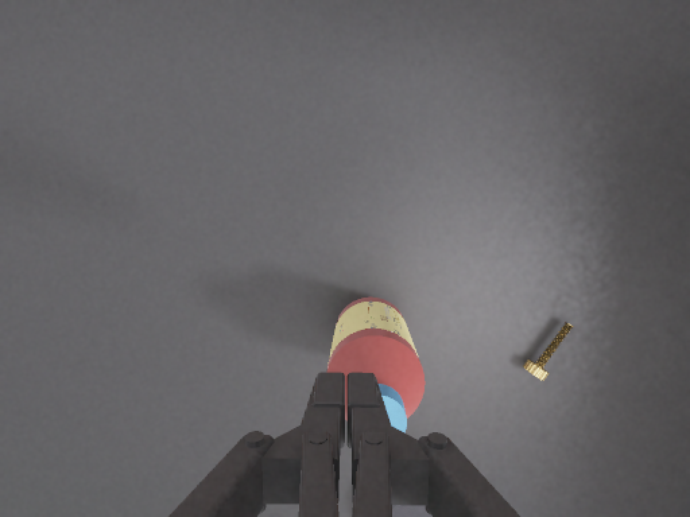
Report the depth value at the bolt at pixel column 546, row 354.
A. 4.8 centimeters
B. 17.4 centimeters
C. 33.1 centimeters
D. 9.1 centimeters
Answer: C
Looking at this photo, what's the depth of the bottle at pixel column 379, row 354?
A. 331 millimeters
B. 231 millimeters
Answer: B
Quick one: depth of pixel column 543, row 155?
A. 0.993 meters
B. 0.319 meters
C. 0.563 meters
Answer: B
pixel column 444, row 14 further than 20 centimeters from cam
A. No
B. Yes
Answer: B
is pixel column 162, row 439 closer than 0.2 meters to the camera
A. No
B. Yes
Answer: A
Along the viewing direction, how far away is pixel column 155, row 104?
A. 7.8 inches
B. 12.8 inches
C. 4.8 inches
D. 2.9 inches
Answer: B
